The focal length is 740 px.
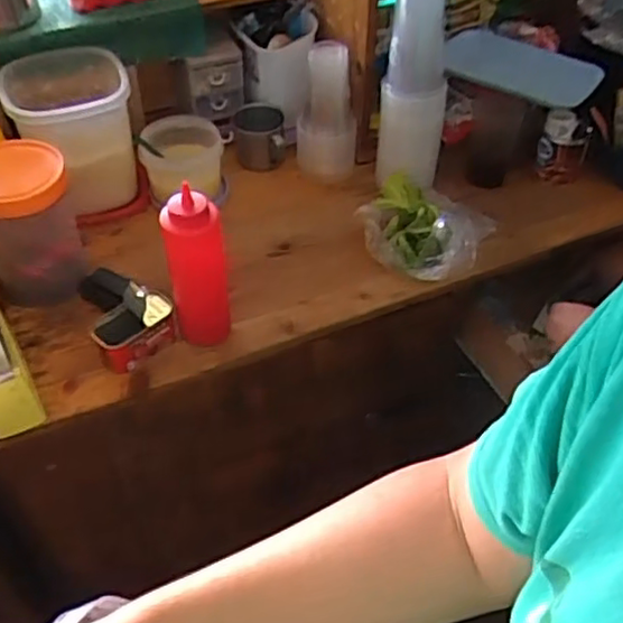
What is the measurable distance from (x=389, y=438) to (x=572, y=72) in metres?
0.636

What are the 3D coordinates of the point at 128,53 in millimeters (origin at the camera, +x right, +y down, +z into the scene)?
(-280, -395, 1126)

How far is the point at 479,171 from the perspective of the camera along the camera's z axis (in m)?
1.139

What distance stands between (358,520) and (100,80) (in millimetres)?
910

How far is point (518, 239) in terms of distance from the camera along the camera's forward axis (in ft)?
3.562

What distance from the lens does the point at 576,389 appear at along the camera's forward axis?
0.345 meters

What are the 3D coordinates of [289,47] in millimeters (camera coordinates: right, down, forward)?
(-34, -407, 1135)

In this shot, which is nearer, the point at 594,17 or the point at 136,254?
the point at 136,254

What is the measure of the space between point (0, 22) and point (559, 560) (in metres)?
1.107

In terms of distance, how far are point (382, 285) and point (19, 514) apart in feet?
1.839

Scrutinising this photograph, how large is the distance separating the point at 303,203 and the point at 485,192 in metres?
0.283

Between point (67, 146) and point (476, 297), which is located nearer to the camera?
point (67, 146)

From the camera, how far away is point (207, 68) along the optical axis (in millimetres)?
1148

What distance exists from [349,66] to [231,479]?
63.9 centimetres

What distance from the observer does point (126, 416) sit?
90.6 cm

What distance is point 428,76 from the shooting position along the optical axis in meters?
1.069

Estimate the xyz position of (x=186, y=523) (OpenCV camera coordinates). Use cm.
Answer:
(-19.1, 32.5, 112.5)

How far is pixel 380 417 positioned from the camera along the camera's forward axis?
1.166 metres

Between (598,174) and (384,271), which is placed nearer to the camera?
(384,271)

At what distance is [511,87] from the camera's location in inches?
43.65

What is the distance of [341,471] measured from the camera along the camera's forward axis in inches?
47.26
